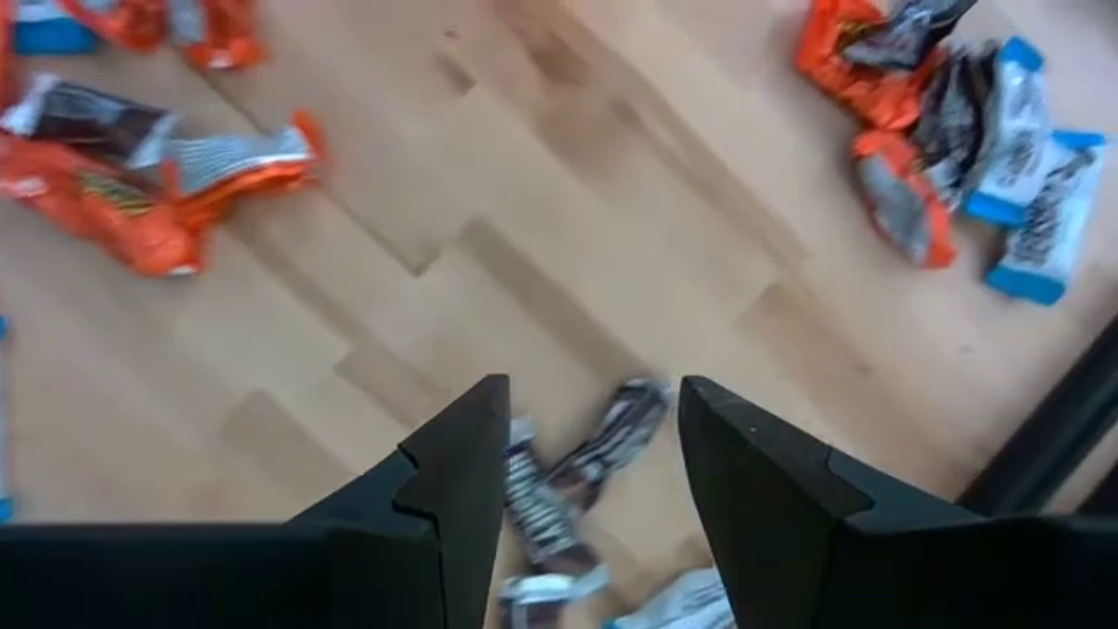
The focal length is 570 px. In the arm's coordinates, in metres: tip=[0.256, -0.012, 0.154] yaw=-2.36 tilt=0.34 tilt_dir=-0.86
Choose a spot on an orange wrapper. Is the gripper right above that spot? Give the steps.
Orange wrapper: at (79, 193)
Spot straight below the gripper: (569, 342)
Offset right in the picture: about -0.212 m
Offset up in the picture: about 0.066 m
Picture right, in the arm's axes = (cos(yaw), sin(yaw)) = (cos(-2.36), sin(-2.36)) = (-0.710, -0.704)
Picture up, in the arm's axes = (-sin(yaw), cos(yaw)) = (0.704, -0.710)
Move = offset right * picture right + offset up * picture up = -0.212 * (-0.710, -0.704) + 0.066 * (0.704, -0.710) = (0.197, 0.102) m
New position = tip + move = (0.256, -0.012) + (0.197, 0.102) = (0.453, 0.090) m
Length of the move = sqrt(0.197^2 + 0.102^2) = 0.222 m
Lined up (within 0.02 m)? 0.222 >= 0.02, so no
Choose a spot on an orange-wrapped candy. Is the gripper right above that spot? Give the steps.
Orange-wrapped candy: at (910, 212)
Spot straight below the gripper: (569, 342)
Offset right in the picture: about 0.162 m
Offset up in the picture: about 0.063 m
Picture right, in the arm's axes = (cos(yaw), sin(yaw)) = (cos(-2.36), sin(-2.36)) = (-0.710, -0.704)
Picture up, in the arm's axes = (-sin(yaw), cos(yaw)) = (0.704, -0.710)
Move = offset right * picture right + offset up * picture up = 0.162 * (-0.710, -0.704) + 0.063 * (0.704, -0.710) = (-0.071, -0.159) m
New position = tip + move = (0.256, -0.012) + (-0.071, -0.159) = (0.185, -0.171) m
Length of the move = sqrt((-0.071)^2 + (-0.159)^2) = 0.174 m
Lined up (within 0.02 m)? 0.174 >= 0.02, so no
